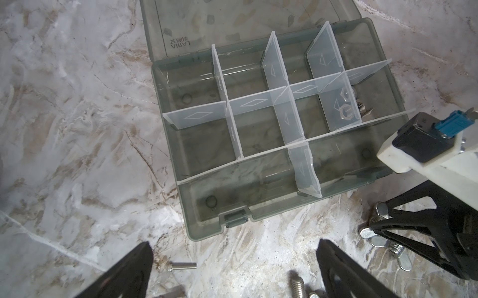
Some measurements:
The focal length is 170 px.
Question: Teleop check — nudging the hand 40 centimeters forward, would it still be short of the containers at (x=254, y=134)? Reply YES or NO.
Answer: NO

Question: Which way to the containers at (x=254, y=134) from the tool tip, left or right?
Answer: Right

Question: In the end effector frame, what up/down move lines me up with the containers at (x=254, y=134)? (Unit: cm)
Answer: Up by 0.3 centimeters

